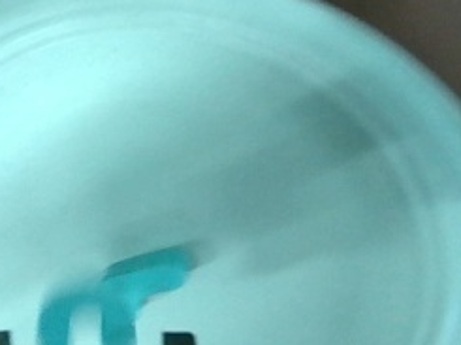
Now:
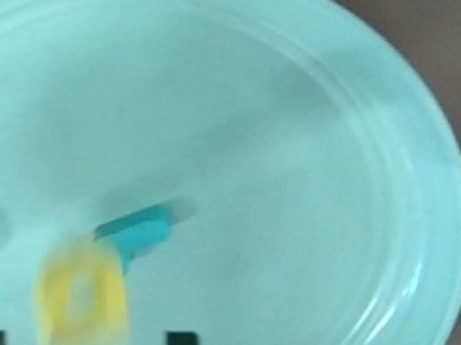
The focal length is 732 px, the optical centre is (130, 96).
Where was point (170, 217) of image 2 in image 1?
[188, 261]
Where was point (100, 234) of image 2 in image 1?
[111, 274]
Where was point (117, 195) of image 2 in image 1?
[132, 231]
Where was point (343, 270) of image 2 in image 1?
[384, 329]
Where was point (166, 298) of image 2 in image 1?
out of view
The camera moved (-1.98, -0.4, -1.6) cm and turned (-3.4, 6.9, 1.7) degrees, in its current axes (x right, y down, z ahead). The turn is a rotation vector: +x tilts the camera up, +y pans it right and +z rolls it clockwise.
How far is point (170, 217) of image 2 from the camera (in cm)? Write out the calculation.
Same point in image 1: (188, 261)
Lens distortion: small
With the camera's turn undone = (188, 261) rotated by (3.4, -6.9, -1.7) degrees = (104, 215)
Parallax in x = 104 - 170 = -66 px
Pixels from centre = 104 - 130 = -26 px
Depth = (focal length × move right - pixels from centre × move ahead) / parallax = (732 × (-1.98) - (-26) × (-1.6)) / (-66) = (-1449.36 - 41.6) / (-66) = -1490.96 / (-66) = 22.6 cm
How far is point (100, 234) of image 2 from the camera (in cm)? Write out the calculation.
Same point in image 1: (111, 274)
Lens distortion: small
With the camera's turn undone = (111, 274) rotated by (3.4, -6.9, -1.7) degrees = (28, 232)
Parallax in x = 28 - 100 = -72 px
Pixels from centre = 28 - 130 = -102 px
Depth = (focal length × move right - pixels from centre × move ahead) / parallax = (732 × (-1.98) - (-102) × (-1.6)) / (-72) = (-1449.36 - 163.2) / (-72) = -1612.56 / (-72) = 22.4 cm
